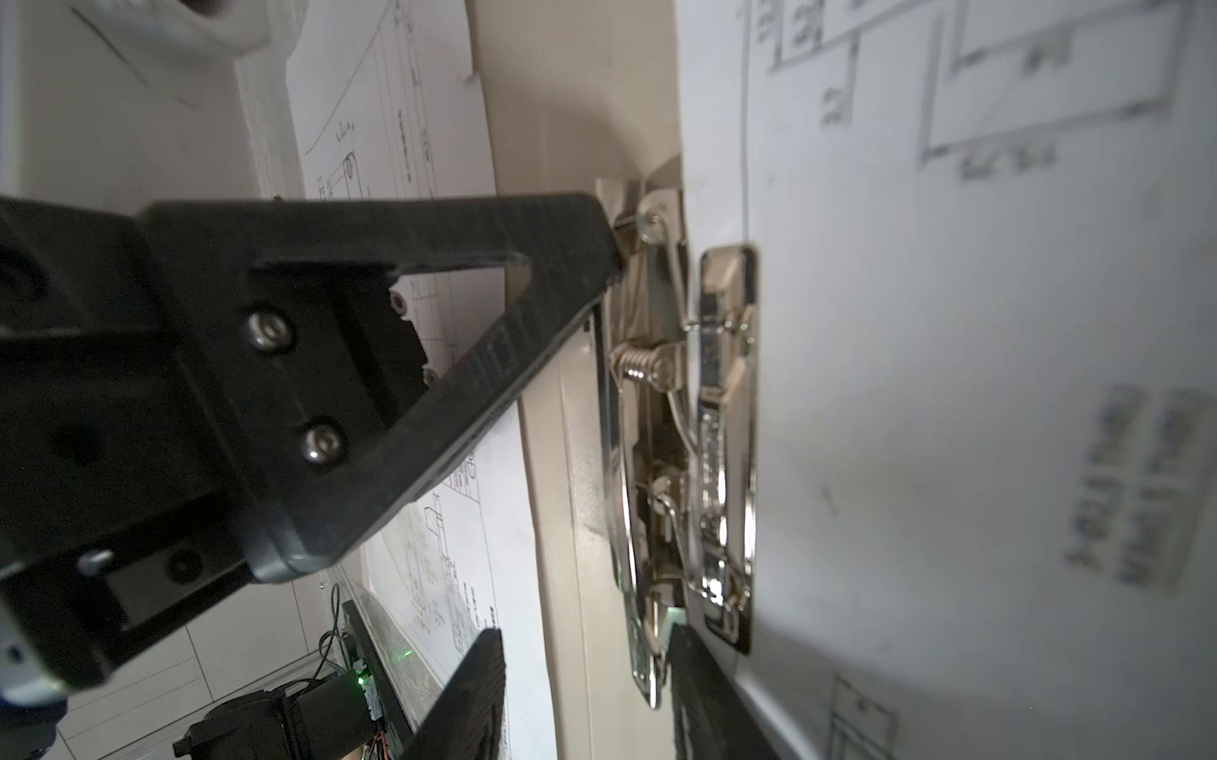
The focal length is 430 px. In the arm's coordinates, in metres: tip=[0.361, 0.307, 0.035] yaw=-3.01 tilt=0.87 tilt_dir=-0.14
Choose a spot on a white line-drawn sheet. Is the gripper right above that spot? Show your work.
White line-drawn sheet: pixel (382, 83)
Spot straight below the gripper: (628, 616)
Offset right in the picture ≈ -0.125 m
Offset up in the picture ≈ 0.140 m
Picture right, in the arm's axes = (cos(yaw), sin(yaw)) = (cos(-3.01), sin(-3.01)) = (-0.991, -0.131)
Picture up, in the arm's axes = (-sin(yaw), cos(yaw)) = (0.131, -0.991)
Move = offset right * picture right + offset up * picture up = -0.125 * (-0.991, -0.131) + 0.140 * (0.131, -0.991) = (0.142, -0.122) m
Goal = tip + move = (0.361, 0.307) + (0.142, -0.122) = (0.503, 0.185) m
Distance to move = sqrt(0.142^2 + (-0.122)^2) = 0.187 m
Lined up (within 0.02 m)? 0.187 >= 0.02, so no
